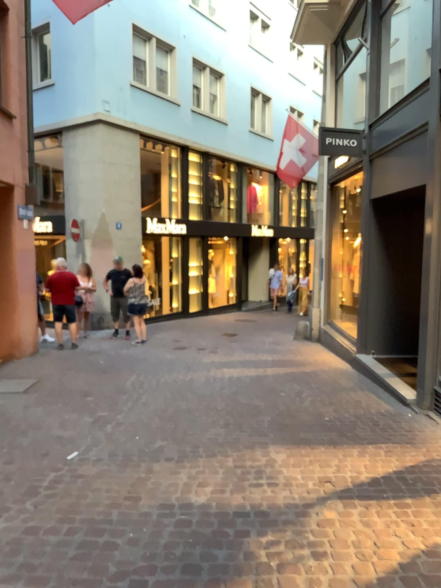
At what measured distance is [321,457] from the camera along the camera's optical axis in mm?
3676

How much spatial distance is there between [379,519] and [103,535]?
148cm

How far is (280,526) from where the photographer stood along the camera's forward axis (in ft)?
8.67

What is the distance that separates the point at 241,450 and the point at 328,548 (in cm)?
151

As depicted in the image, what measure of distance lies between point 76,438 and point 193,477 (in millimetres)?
1277

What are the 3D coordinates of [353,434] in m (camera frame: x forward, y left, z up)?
(4.22, -1.14, -1.24)

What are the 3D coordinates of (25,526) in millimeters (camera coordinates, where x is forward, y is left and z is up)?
(2646, 1034, -1269)

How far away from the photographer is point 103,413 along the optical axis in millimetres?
4883

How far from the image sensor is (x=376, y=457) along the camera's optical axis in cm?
367

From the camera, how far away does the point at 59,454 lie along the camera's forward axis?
3.73 meters

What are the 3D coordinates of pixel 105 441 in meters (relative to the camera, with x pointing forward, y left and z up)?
(4.07, 0.93, -1.26)

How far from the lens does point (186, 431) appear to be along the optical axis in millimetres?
4355

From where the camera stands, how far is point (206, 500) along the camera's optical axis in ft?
9.75

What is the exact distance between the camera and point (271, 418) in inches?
187

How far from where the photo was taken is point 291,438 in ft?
13.6
